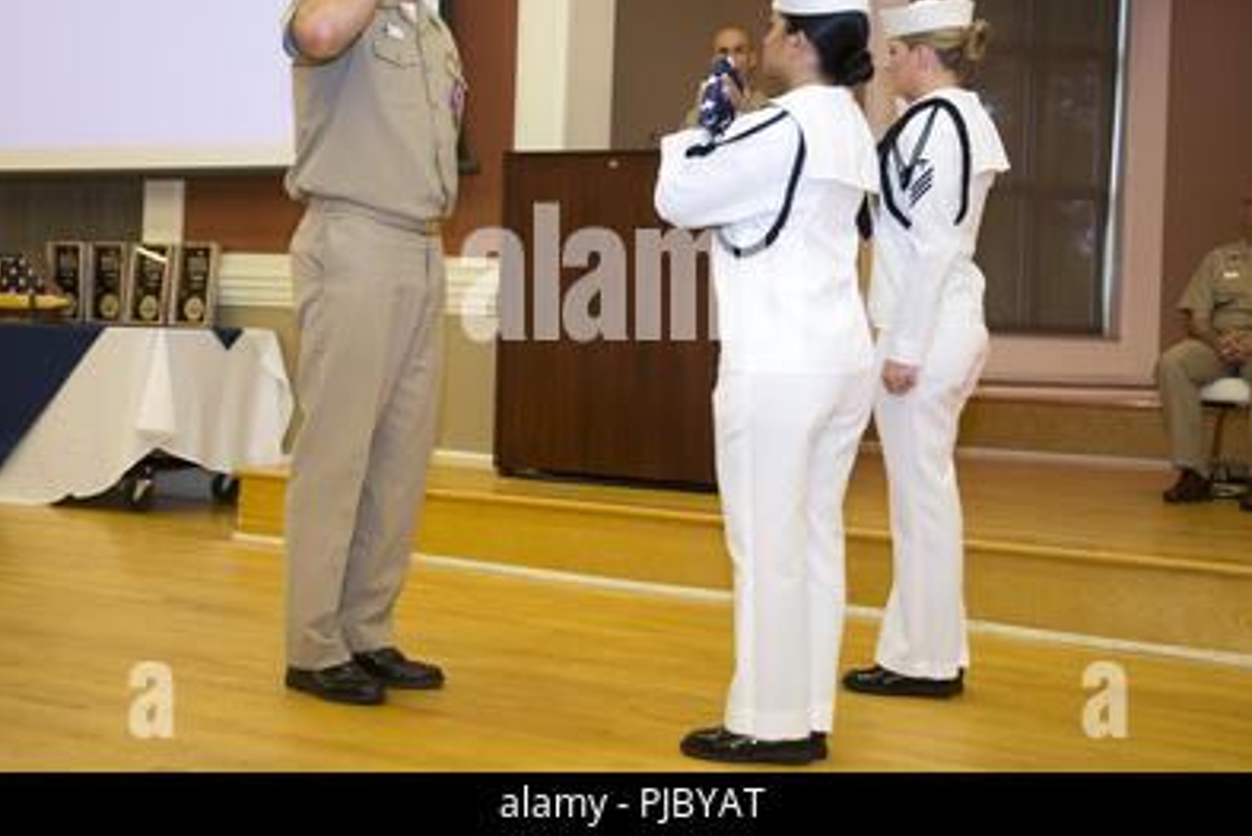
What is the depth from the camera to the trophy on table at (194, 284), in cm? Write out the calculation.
Edge pixels: (197, 241), (190, 326)
Physical size parallel to the image plane ≈ 30.5 cm
Size in the image = √((197 − 190)² + (326 − 241)²) = 85 px
Focal length ≈ 1780 px
Depth = focal length × physical size / size in the image = 1780 × 30.5 / 85 = 638.7 cm
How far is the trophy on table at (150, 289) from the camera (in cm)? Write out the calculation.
Edge pixels: (152, 244), (147, 325)
Physical size parallel to the image plane ≈ 29.4 cm
Size in the image = √((152 − 147)² + (325 − 244)²) = 81 px
Depth = focal length × physical size / size in the image = 1780 × 29.4 / 81 = 646.1 cm
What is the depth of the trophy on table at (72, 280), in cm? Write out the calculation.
Edge pixels: (76, 240), (75, 319)
Physical size parallel to the image plane ≈ 28.5 cm
Size in the image = √((76 − 75)² + (319 − 240)²) = 79 px
Depth = focal length × physical size / size in the image = 1780 × 28.5 / 79 = 642.2 cm
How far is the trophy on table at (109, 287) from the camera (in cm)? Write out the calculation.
Edge pixels: (110, 241), (107, 322)
Physical size parallel to the image plane ≈ 29.3 cm
Size in the image = √((110 − 107)² + (322 − 241)²) = 81 px
Depth = focal length × physical size / size in the image = 1780 × 29.3 / 81 = 643.9 cm
